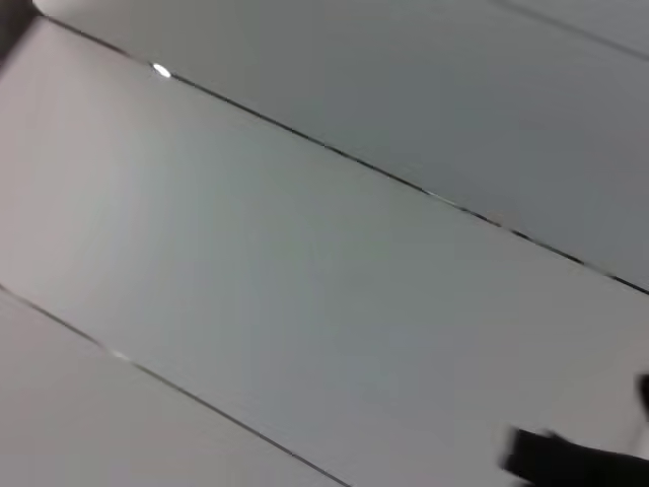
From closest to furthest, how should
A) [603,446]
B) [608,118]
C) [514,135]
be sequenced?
1. [608,118]
2. [514,135]
3. [603,446]

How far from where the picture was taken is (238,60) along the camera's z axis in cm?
81.6

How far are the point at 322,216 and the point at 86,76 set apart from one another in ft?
1.45

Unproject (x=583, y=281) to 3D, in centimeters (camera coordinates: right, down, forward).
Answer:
(34.2, 5.0, 84.0)

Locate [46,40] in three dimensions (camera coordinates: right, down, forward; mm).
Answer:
(-458, -329, 996)

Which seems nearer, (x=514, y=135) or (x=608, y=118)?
(x=608, y=118)

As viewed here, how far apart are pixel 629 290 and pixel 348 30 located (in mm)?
512

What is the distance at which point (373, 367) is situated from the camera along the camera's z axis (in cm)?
82.2

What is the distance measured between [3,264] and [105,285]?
15.9cm

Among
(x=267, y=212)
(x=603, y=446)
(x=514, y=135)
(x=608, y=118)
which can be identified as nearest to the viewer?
(x=608, y=118)

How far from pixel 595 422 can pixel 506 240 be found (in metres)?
0.26

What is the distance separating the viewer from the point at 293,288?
859 millimetres

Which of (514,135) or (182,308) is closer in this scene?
(514,135)

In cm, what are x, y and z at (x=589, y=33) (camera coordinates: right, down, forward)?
(20.4, -16.7, 49.0)

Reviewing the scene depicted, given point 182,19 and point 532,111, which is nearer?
point 532,111

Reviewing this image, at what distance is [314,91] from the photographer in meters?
0.79

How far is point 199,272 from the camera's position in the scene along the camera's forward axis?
87.4 centimetres

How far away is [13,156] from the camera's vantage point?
94.4cm

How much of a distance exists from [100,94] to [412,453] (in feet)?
2.30

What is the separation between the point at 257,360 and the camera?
836 mm

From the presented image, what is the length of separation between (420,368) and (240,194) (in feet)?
1.17

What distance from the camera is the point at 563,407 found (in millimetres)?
797

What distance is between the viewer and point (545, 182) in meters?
0.71
